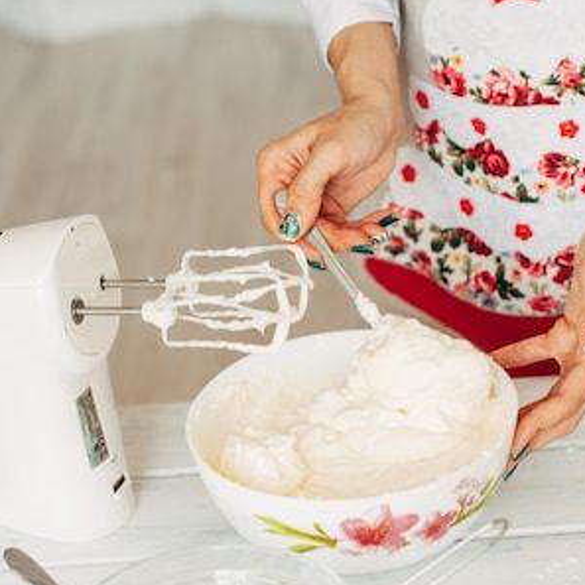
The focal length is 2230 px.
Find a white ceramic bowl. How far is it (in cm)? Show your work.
Pixel: (357, 515)
Edge pixels: (188, 420), (479, 515)
Span in pixels = √((479 − 188)² + (515 − 420)²) = 306 px
Real span ≈ 18.8 cm
Depth = focal length × real span ÷ span in pixels = 2230 × 18.8 ÷ 306 = 137.0 cm
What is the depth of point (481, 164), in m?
1.771
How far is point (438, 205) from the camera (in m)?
1.829
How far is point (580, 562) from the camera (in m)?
1.417
